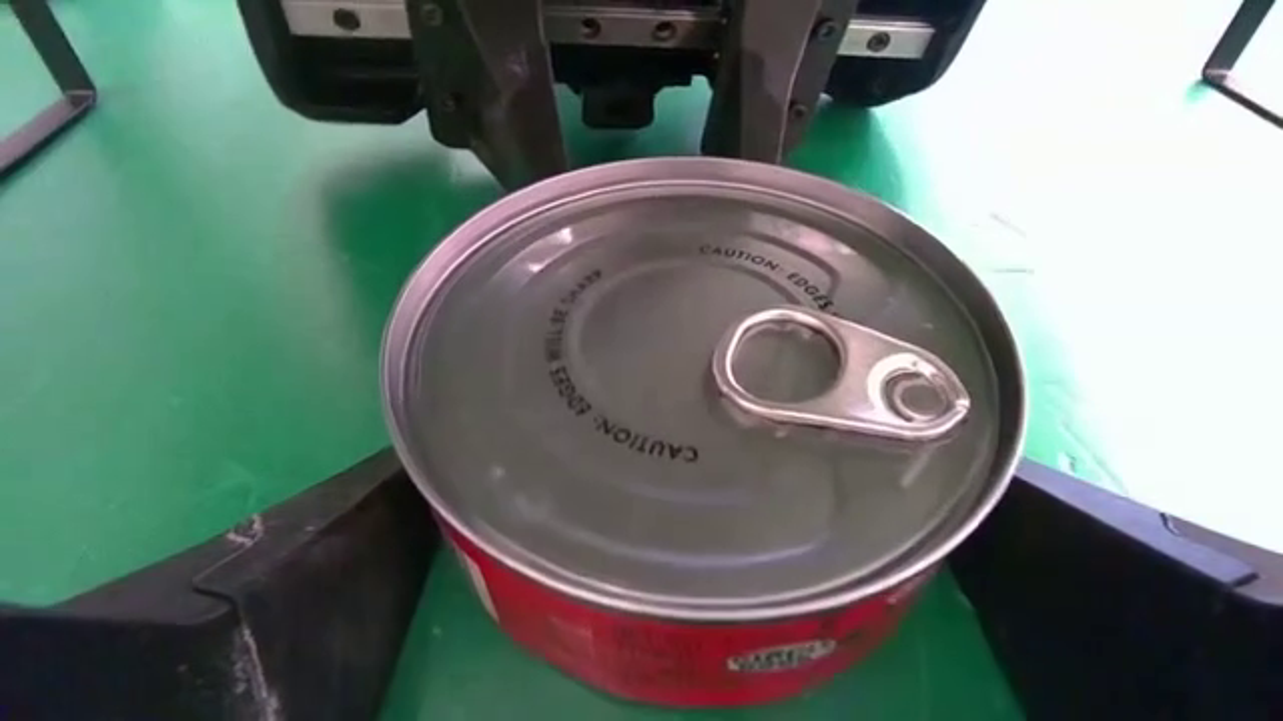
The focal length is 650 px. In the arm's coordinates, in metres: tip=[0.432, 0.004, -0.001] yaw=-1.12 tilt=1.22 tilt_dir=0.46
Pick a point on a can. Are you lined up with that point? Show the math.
Can: pixel (700, 419)
Spot straight below the gripper: (703, 472)
Error right in the picture ~ -0.002 m
Error up in the picture ~ -0.007 m, after correcting for the viewing angle (in raw pixels, the point is above the landing spot)
Picture right, in the arm's axes = (cos(yaw), sin(yaw)) = (cos(-1.12), sin(-1.12)) = (0.436, -0.900)
Picture up, in the arm's axes = (-sin(yaw), cos(yaw)) = (0.900, 0.436)
Move = error right * picture right + error up * picture up = -0.002 * (0.436, -0.900) + (-0.007) * (0.900, 0.436) = (-0.007, -0.001) m
New position = tip + move = (0.432, 0.004) + (-0.007, -0.001) = (0.425, 0.003) m
Length of the move = sqrt((-0.007)**2 + (-0.001)**2) = 0.007 m
Lined up (within 0.02 m)? 0.007 < 0.02, so yes
